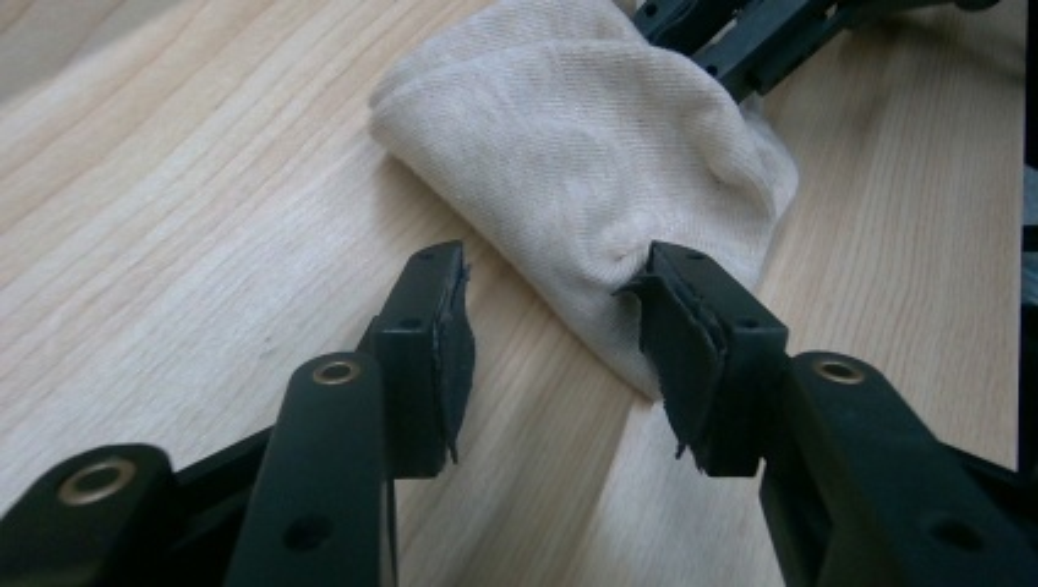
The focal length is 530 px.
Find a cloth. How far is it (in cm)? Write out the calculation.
Pixel: (578, 140)
Endpoints: (504, 253), (692, 61)
Apparent size = √((692 - 504)² + (253 - 61)²) = 269 px
True size ≈ 5.3 cm
Depth = focal length × true size / apparent size = 530 × 5.3 / 269 = 10.4 cm
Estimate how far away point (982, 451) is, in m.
0.123
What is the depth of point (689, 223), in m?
0.110
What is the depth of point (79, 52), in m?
0.125
